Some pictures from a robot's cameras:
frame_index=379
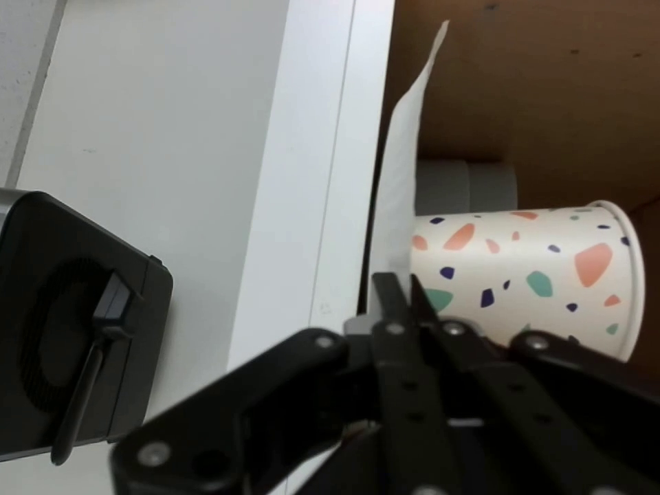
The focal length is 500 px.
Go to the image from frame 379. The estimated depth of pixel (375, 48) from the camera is 9.2 in.
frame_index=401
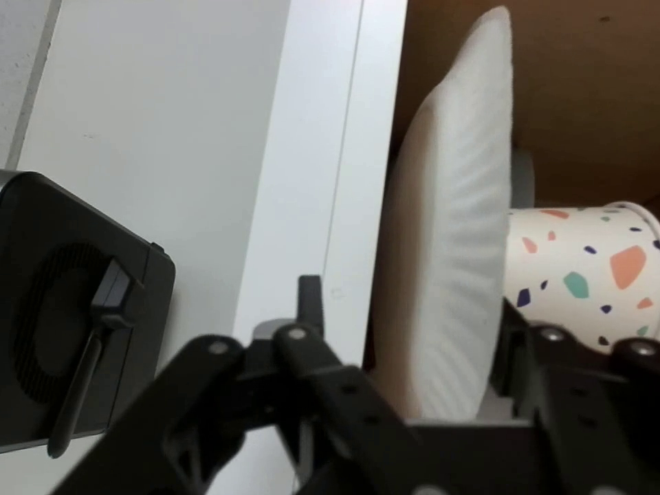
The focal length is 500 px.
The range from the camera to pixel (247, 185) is 22.6 in.
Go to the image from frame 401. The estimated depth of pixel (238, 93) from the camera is 23.6 in.
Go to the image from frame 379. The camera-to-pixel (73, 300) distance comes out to 14.2 in.
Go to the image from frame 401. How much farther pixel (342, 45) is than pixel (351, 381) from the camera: 4.6 in.
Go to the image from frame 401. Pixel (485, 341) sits 5.9 in from the camera.
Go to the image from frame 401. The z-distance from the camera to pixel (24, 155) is 23.5 in.
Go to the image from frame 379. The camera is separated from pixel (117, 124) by 24.4 in.
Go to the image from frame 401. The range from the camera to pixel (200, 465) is 3.9 in.
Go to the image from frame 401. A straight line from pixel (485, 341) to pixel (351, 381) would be 2.6 in long.
